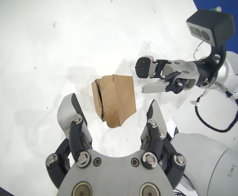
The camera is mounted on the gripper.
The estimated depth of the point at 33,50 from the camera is 7.4 inches.
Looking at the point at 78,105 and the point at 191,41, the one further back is the point at 191,41.
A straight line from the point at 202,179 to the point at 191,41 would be 21.3 inches long.
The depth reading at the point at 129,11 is 10.2 inches.
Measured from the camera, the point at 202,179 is 9.9 inches away.
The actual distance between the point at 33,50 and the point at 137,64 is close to 9.7 inches.
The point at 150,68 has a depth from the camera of 8.7 inches.
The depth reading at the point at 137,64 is 9.1 inches.
